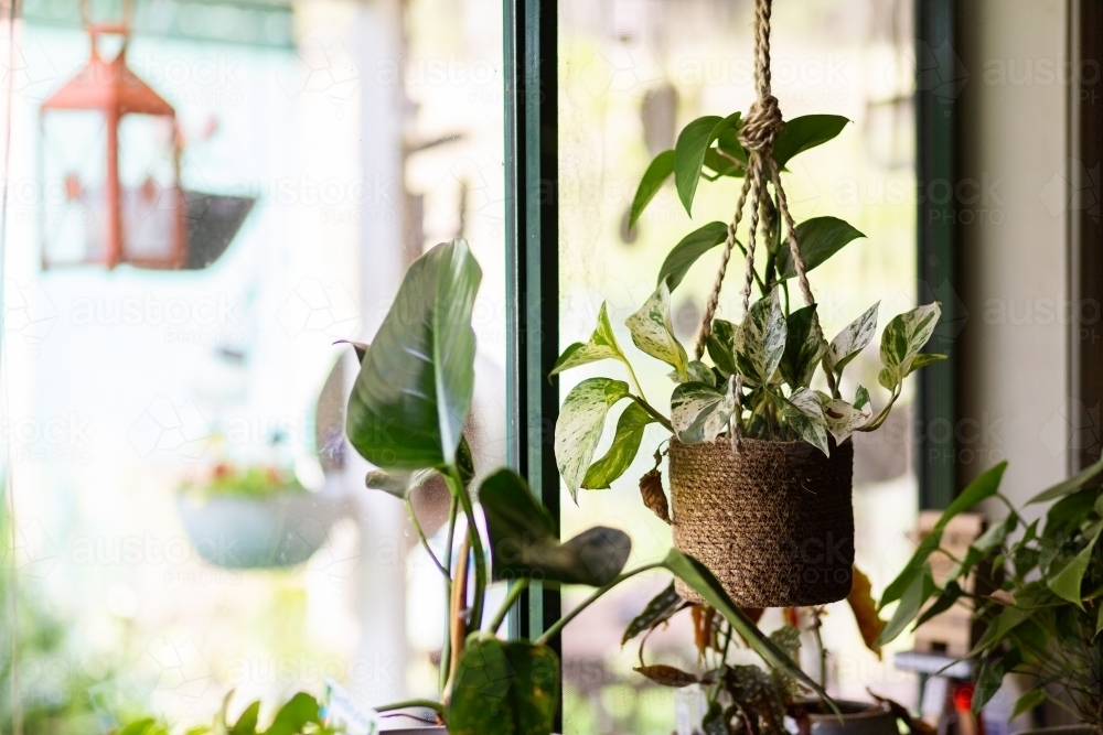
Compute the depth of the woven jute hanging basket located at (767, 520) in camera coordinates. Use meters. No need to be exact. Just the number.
1.3
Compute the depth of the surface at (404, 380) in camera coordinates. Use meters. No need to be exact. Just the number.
1.2
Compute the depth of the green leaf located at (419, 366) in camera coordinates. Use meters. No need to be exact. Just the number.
1.2
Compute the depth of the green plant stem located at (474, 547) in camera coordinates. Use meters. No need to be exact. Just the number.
1.2
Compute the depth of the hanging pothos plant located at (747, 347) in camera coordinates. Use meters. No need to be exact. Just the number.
1.3
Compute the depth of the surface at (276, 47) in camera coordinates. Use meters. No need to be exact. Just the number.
1.4
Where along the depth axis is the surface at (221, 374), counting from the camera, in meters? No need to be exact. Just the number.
1.4
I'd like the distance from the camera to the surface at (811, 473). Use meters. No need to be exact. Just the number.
1.3
